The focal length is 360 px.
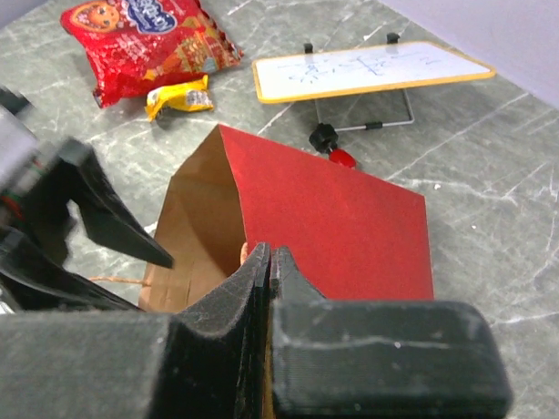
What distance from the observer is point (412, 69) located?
46.5 cm

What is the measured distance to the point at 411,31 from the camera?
25.20 inches

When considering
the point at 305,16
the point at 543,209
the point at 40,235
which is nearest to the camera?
the point at 40,235

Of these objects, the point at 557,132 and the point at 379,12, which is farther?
the point at 379,12

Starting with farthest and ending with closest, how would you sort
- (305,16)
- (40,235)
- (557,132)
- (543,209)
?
1. (305,16)
2. (557,132)
3. (543,209)
4. (40,235)

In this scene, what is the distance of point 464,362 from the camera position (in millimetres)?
38

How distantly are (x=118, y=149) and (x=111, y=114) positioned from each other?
0.070 meters

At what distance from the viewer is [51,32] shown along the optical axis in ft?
2.132

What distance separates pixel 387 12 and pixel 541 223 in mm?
455

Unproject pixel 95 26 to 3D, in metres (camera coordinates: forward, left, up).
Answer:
(0.548, 0.283, 0.280)

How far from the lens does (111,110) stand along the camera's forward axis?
583 millimetres

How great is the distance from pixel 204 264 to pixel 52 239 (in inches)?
7.26

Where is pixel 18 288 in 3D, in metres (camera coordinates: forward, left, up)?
(0.232, 0.168, -0.051)

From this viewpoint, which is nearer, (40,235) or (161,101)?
(40,235)

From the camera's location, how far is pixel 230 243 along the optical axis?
43.0 centimetres

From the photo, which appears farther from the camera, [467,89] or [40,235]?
[467,89]

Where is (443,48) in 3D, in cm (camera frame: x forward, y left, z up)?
(54.6, -25.6, 25.0)

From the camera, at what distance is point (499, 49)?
583mm

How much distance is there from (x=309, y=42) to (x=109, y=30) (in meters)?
0.325

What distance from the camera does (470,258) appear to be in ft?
1.585

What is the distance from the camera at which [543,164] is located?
53.5 centimetres

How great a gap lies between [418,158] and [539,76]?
253 mm

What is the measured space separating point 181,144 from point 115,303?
34.4 centimetres
